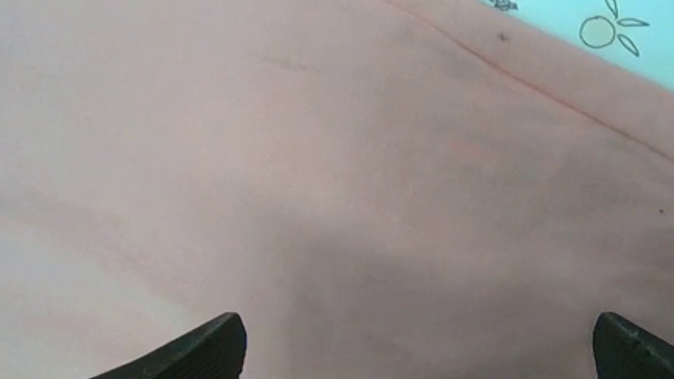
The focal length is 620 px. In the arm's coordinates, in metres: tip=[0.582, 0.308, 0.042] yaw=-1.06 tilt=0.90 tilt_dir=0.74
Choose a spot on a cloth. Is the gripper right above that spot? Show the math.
Cloth: pixel (202, 108)
Going straight down, the gripper lands at: (439, 317)
Gap right in the picture: about -0.074 m
Gap up in the picture: about 0.062 m
Picture right, in the arm's axes = (cos(yaw), sin(yaw)) = (cos(-1.06), sin(-1.06)) = (0.489, -0.872)
Picture up, in the arm's axes = (-sin(yaw), cos(yaw)) = (0.872, 0.489)
Move = gap right * picture right + gap up * picture up = -0.074 * (0.489, -0.872) + 0.062 * (0.872, 0.489) = (0.018, 0.095) m
Target = tip + move = (0.582, 0.308) + (0.018, 0.095) = (0.600, 0.403) m
Length of the move = sqrt(0.018^2 + 0.095^2) = 0.097 m
Lined up (within 0.02 m)? 0.097 >= 0.02, so no
